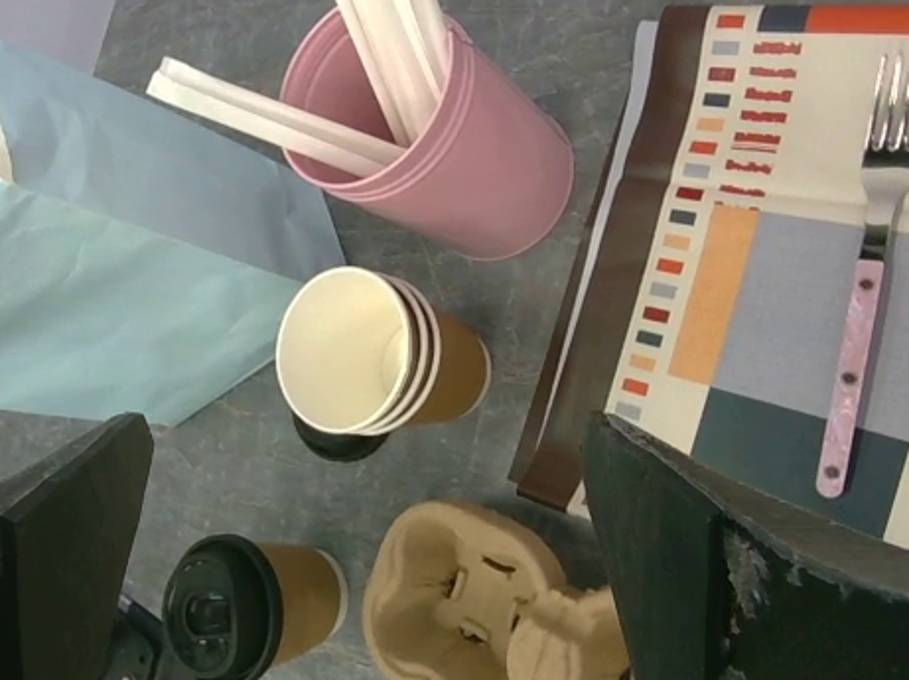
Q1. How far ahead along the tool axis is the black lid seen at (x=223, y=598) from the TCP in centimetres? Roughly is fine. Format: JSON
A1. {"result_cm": 9}

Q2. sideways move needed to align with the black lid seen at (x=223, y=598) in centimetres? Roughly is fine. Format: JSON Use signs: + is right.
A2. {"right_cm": -8}

